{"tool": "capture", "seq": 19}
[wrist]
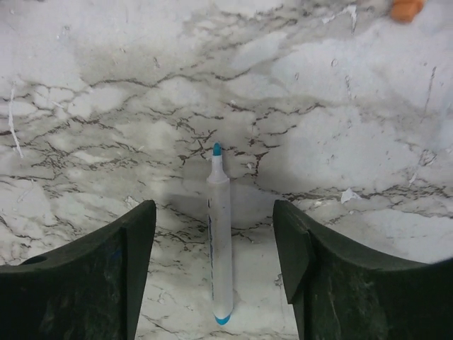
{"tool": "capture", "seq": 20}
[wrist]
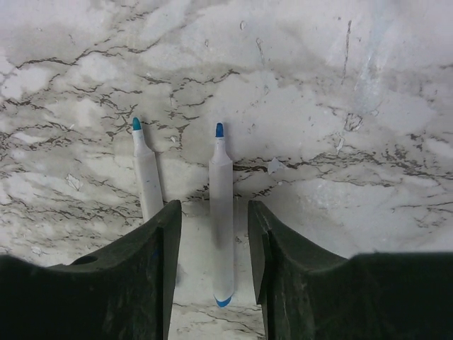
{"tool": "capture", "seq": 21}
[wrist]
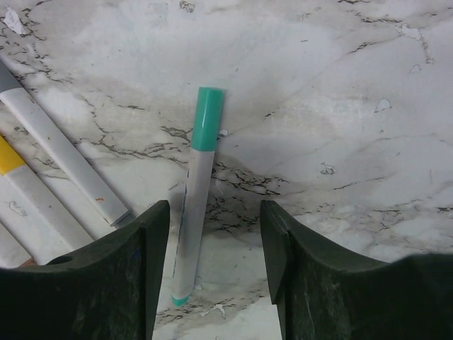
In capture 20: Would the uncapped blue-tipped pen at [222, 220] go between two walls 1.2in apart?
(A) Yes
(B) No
(A)
